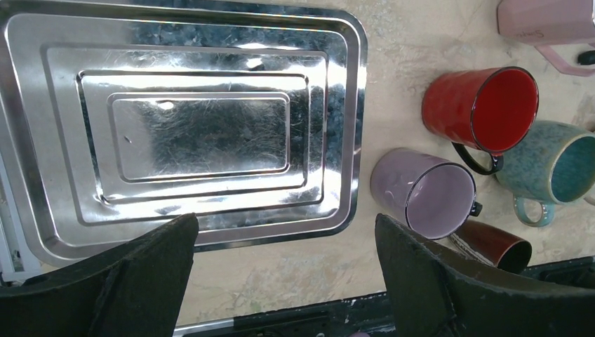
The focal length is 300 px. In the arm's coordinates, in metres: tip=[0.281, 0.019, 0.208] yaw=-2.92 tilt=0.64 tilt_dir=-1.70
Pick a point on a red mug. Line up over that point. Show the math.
Red mug: pixel (465, 96)
Where the gripper would land: (248, 150)
Offset right in the picture ≈ 0.214 m
Offset up in the picture ≈ 0.059 m
Picture right, in the arm's axes = (cos(yaw), sin(yaw)) = (cos(-2.92), sin(-2.92)) = (-0.976, -0.220)
Picture up, in the arm's axes = (-sin(yaw), cos(yaw)) = (0.220, -0.976)
Move = offset right × picture right + offset up × picture up = 0.214 × (-0.976, -0.220) + 0.059 × (0.220, -0.976) = (-0.196, -0.105) m
Target = tip + move = (0.281, 0.019) + (-0.196, -0.105) = (0.085, -0.086) m
Distance to move = √((-0.196)² + (-0.105)²) = 0.222 m
Lined up before the move (within 0.02 m)? 0.222 ≥ 0.02, so no
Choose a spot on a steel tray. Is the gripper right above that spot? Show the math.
Steel tray: pixel (182, 102)
Where the gripper would land: (248, 150)
Offset right in the picture ≈ -0.064 m
Offset up in the picture ≈ 0.052 m
Picture right, in the arm's axes = (cos(yaw), sin(yaw)) = (cos(-2.92), sin(-2.92)) = (-0.976, -0.220)
Picture up, in the arm's axes = (-sin(yaw), cos(yaw)) = (0.220, -0.976)
Move = offset right × picture right + offset up × picture up = -0.064 × (-0.976, -0.220) + 0.052 × (0.220, -0.976) = (0.074, -0.037) m
Target = tip + move = (0.281, 0.019) + (0.074, -0.037) = (0.355, -0.018) m
Distance to move = √(0.074² + (-0.037)²) = 0.083 m
Lined up (within 0.02 m)? 0.083 ≥ 0.02, so no
